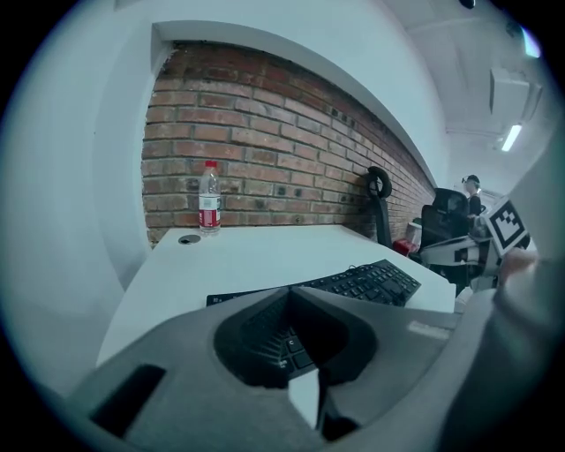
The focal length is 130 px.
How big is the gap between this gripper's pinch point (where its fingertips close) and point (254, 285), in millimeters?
153

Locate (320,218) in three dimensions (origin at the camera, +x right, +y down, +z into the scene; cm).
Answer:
(17.1, -3.0, 65.1)

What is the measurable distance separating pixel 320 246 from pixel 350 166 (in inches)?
19.30

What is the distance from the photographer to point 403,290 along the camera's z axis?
20.7 cm

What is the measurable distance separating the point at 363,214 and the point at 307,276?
0.72 meters

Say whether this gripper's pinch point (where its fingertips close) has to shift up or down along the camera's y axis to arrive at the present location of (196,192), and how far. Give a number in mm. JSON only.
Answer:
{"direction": "up", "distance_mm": 161}

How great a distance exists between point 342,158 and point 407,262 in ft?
1.77

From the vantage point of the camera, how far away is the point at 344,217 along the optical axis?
0.73 m

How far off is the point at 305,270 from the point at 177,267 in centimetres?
28.2

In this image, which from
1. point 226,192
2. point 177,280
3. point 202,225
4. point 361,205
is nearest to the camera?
point 177,280

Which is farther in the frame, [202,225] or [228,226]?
[228,226]

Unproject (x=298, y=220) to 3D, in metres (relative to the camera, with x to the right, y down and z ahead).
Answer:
(0.060, -0.019, 0.600)

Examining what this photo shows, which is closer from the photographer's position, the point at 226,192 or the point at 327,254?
the point at 327,254

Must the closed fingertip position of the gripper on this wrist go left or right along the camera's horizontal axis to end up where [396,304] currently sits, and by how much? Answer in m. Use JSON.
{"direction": "right", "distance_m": 0.191}

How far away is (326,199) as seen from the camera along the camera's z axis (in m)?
0.63

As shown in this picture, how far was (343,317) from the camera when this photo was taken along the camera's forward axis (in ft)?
0.20

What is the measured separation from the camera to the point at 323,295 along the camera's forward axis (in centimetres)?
9.1

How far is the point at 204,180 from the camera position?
1.083ft

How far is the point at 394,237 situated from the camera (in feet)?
3.98

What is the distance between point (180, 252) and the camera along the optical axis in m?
0.28

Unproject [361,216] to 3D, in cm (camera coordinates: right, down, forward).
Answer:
(49.5, -5.1, 80.5)

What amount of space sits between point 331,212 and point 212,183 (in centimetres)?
55.6

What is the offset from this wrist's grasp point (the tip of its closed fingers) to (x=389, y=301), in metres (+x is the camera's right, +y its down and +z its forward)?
(0.178, 0.085, 0.074)

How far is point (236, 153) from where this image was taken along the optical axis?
406 millimetres

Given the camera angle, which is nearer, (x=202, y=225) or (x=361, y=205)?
(x=202, y=225)

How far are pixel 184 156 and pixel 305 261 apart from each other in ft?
1.59

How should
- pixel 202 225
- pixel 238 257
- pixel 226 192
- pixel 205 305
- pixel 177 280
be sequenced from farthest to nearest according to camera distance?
1. pixel 226 192
2. pixel 202 225
3. pixel 238 257
4. pixel 177 280
5. pixel 205 305
